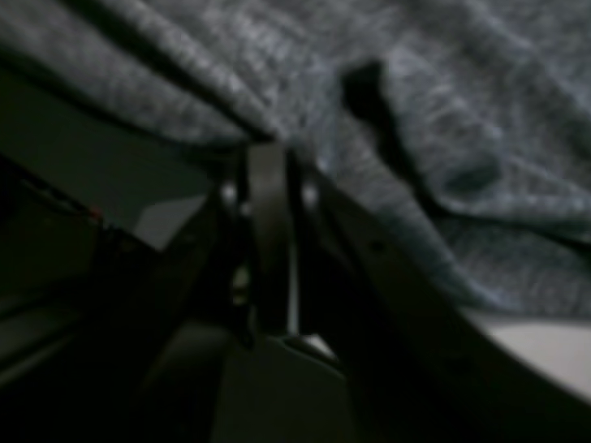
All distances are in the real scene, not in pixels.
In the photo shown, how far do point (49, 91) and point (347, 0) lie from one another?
104 millimetres

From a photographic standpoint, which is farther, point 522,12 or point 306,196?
point 522,12

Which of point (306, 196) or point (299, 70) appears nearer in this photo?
point (306, 196)

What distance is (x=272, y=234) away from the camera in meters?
0.098

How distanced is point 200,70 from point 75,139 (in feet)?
0.151

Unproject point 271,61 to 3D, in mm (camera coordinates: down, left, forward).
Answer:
(-50, 7, 136)

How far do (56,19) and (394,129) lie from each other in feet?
0.362

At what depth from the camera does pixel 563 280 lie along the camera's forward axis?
0.157 meters

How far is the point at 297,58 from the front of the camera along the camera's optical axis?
0.138m

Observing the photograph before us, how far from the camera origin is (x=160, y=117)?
0.433 ft

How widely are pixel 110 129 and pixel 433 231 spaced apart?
0.349 feet

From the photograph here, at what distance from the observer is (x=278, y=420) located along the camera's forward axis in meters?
0.150

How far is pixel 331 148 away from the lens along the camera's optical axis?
0.141 m

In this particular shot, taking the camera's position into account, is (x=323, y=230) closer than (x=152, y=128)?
Yes

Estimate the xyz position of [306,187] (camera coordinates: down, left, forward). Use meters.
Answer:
(-0.008, -0.002, 0.101)

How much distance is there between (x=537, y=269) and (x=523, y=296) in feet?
0.034

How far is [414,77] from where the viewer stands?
0.141m

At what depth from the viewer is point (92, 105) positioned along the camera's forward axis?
5.27 inches

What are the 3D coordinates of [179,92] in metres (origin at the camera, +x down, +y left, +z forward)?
(-0.039, 0.035, 0.132)

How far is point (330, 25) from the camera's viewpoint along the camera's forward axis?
151 millimetres
